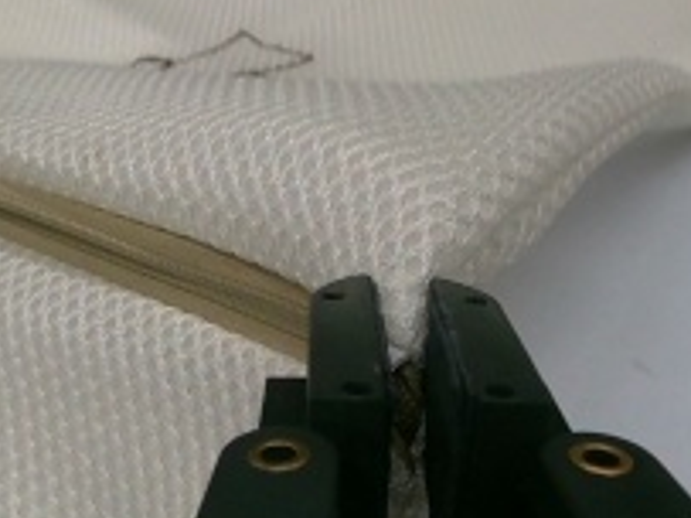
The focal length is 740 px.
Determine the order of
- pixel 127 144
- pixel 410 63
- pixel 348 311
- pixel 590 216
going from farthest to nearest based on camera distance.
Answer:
pixel 410 63, pixel 590 216, pixel 127 144, pixel 348 311

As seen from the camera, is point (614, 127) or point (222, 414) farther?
point (614, 127)

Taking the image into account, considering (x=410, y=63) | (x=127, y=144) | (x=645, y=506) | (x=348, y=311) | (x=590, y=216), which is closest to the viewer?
(x=645, y=506)

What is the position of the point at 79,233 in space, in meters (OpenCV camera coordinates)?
(-0.060, -0.006, 0.166)

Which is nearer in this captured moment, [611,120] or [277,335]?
[277,335]

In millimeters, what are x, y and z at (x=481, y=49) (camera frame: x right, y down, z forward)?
(48, -73, 267)

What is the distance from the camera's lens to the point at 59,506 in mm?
128

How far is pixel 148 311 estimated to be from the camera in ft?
0.471

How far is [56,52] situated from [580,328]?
8.31 inches

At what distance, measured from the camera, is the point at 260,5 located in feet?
0.973

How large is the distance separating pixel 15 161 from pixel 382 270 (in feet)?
0.342

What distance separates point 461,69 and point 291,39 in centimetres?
6.4

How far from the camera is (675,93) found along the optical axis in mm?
201

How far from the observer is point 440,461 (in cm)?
8.6

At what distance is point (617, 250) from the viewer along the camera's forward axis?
199 millimetres

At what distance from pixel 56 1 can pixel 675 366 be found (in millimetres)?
258

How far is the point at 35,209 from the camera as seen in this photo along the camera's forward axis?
17.3 centimetres

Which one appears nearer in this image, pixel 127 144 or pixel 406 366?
pixel 406 366

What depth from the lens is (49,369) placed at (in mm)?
145

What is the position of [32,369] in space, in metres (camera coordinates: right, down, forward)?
(-0.063, 0.022, 0.147)

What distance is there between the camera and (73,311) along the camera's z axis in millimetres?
150

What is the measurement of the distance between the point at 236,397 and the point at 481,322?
5.0cm

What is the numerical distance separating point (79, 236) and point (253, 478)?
0.115m
